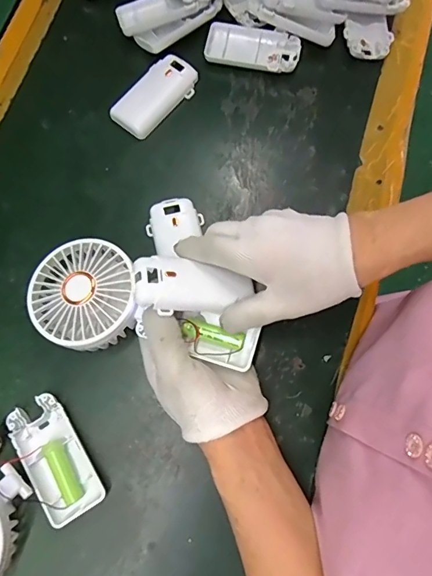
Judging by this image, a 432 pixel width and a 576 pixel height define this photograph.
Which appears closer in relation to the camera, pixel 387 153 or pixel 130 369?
pixel 130 369

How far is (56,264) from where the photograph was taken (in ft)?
1.148

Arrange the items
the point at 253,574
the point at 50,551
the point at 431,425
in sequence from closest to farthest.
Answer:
the point at 431,425
the point at 253,574
the point at 50,551

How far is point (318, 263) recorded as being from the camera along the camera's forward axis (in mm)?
287

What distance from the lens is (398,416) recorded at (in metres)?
0.263

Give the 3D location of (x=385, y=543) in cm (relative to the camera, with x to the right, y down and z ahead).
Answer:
(9.2, 13.8, 23.3)

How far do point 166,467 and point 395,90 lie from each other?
0.425 meters

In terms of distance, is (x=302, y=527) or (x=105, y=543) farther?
(x=105, y=543)

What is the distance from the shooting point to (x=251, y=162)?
42.0 centimetres

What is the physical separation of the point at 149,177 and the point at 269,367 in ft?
0.693

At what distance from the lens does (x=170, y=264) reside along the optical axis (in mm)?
329

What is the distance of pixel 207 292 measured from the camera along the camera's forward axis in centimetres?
32.5

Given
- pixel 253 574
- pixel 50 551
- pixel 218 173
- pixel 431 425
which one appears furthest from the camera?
pixel 218 173

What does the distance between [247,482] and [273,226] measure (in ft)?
0.583

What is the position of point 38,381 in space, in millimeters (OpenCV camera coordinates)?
(-151, 79, 365)

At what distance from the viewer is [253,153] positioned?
16.63 inches

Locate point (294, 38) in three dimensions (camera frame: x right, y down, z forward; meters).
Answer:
(0.080, -0.255, 0.441)

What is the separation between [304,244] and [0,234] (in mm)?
277

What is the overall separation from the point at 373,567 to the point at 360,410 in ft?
0.312

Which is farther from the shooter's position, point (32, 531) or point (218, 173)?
point (218, 173)

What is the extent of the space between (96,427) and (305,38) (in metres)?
0.423

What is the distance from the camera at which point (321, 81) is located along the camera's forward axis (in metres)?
0.442

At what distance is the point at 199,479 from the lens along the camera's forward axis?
0.343 metres
